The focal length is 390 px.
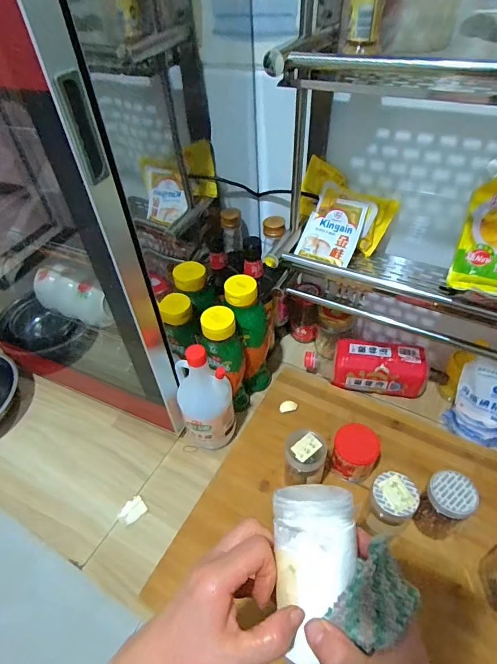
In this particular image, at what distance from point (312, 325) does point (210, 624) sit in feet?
2.042

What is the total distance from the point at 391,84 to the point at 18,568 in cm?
189.7

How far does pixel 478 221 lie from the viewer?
1.756 feet

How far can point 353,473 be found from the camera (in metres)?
0.579

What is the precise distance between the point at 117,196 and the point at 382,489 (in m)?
0.472

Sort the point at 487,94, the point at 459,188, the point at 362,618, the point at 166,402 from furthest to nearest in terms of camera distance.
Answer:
the point at 166,402 → the point at 459,188 → the point at 487,94 → the point at 362,618

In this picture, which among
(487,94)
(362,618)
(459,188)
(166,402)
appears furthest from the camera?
(166,402)

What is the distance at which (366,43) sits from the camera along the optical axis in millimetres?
438

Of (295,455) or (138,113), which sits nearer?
(295,455)

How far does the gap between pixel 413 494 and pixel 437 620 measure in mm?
169

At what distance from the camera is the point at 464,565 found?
52.3cm

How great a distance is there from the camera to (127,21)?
54.5cm

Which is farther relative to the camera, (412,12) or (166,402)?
(166,402)

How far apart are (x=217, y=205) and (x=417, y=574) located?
2.256 feet

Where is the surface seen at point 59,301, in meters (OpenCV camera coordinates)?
(-0.363, -0.058, 0.739)

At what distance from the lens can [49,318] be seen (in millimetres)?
938

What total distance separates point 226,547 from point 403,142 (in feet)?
1.802

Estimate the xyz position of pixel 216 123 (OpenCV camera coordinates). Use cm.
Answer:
(-5.4, -35.0, 64.9)

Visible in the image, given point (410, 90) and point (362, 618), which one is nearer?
point (362, 618)

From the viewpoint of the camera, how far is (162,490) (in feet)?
2.131

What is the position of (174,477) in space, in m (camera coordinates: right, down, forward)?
(-0.128, 0.251, 0.665)

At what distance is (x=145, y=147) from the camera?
27.00 inches

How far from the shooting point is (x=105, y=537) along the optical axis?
23.64 inches
